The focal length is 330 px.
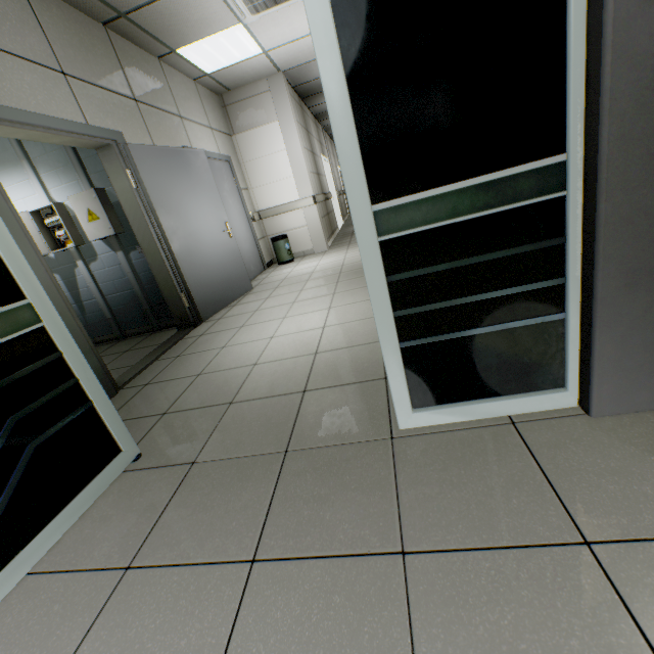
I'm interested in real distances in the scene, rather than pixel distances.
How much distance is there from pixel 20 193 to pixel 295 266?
3.89 m

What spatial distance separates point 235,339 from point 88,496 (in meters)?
1.83

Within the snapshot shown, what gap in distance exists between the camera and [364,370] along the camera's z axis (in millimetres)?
2049

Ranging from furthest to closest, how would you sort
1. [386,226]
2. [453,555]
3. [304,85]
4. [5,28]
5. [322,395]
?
[304,85] → [5,28] → [322,395] → [386,226] → [453,555]

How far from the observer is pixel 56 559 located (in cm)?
132

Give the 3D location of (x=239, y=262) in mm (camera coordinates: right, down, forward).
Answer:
(-1316, -977, 4926)

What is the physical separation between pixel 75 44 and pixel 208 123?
8.70 ft

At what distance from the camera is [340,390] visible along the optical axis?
1905 millimetres

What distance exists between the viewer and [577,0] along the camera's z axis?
0.87 m

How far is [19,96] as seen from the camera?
8.06 ft

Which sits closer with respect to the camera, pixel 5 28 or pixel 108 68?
pixel 5 28

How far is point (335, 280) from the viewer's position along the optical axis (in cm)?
440

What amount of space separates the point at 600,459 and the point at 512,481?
1.00 feet

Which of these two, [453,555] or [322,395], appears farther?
[322,395]

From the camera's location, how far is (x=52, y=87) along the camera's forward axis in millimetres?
2746

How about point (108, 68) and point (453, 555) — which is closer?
point (453, 555)

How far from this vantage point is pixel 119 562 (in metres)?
1.23

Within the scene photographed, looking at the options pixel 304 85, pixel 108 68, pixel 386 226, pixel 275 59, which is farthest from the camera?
pixel 304 85

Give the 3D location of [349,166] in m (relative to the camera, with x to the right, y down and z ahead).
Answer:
(0.08, -0.54, 1.09)

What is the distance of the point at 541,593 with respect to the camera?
2.70 ft

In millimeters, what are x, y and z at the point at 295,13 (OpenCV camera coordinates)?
(-406, -4082, 4262)

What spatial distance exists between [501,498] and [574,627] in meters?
0.35

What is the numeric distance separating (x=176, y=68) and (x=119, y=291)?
340 cm
